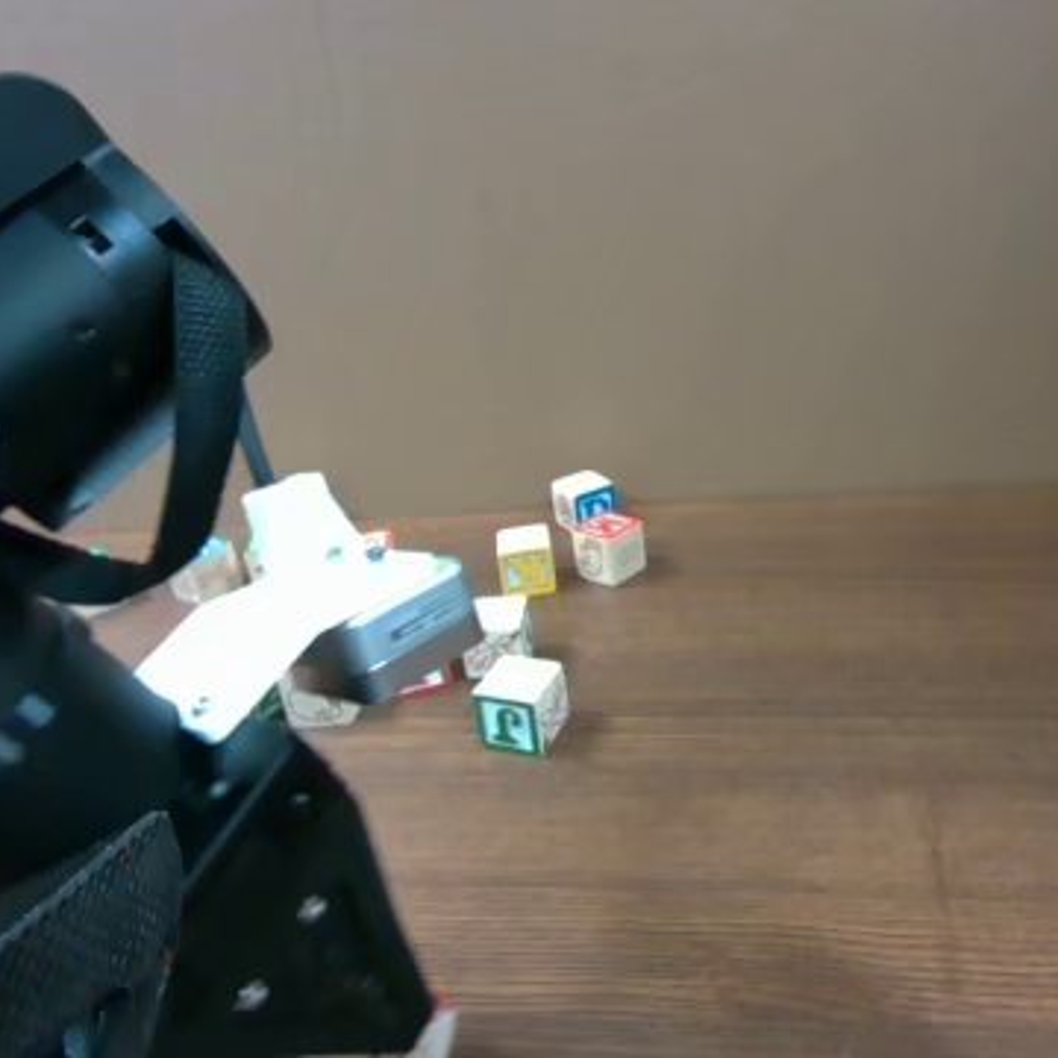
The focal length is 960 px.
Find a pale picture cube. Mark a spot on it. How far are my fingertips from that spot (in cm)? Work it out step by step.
Where the fingertips would meet: pixel (638, 877), depth ≈ 9.5 cm
Pale picture cube: pixel (521, 703), depth ≈ 39.9 cm
Forward = object depth − fingertip depth = 39.9 − 9.5 = 30.4 cm
Right of the fingertips ≈ -4.9 cm
Down from the fingertips ≈ 3.9 cm
Total distance = √(forward² + right² + down²) = √(30.4² + (-4.9)² + 3.9²) = 31.0 cm
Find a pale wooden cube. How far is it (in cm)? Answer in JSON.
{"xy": [504, 606], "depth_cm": 46.6}
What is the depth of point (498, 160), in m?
0.558
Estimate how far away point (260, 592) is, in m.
0.240
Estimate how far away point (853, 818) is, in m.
0.358
